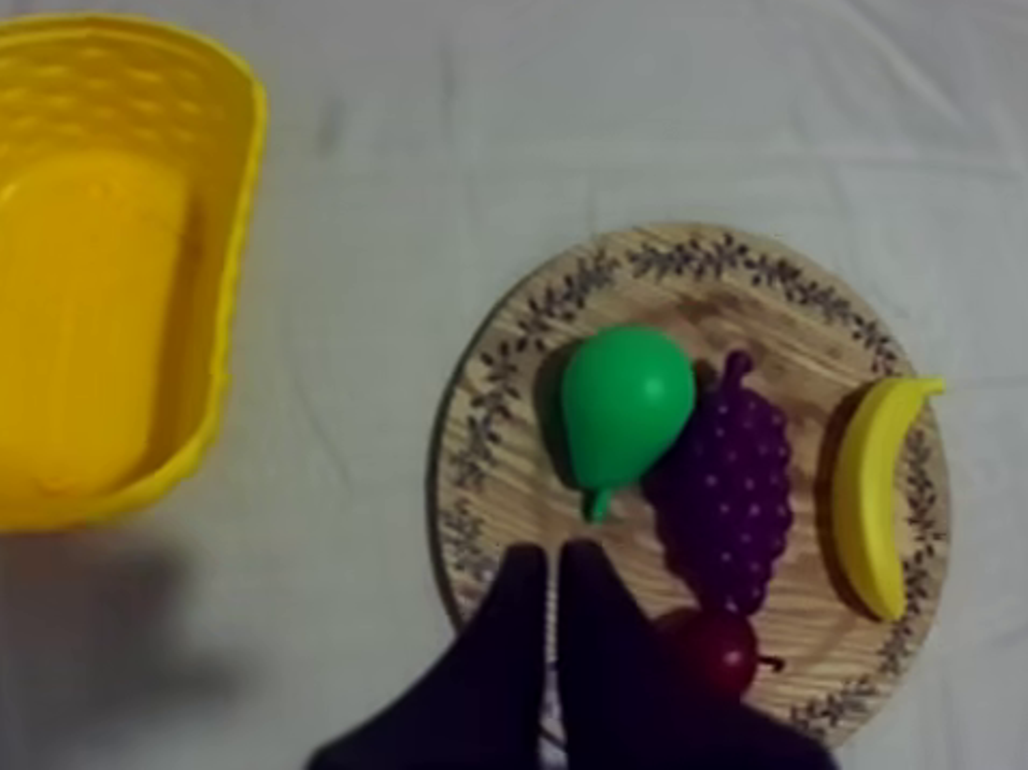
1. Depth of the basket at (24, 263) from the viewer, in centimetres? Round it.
39 centimetres
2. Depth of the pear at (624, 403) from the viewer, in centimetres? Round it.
40 centimetres
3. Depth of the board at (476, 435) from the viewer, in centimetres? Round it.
42 centimetres
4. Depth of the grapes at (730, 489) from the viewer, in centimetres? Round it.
41 centimetres
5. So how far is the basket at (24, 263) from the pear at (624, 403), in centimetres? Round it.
33 centimetres
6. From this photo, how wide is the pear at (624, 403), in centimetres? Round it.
8 centimetres
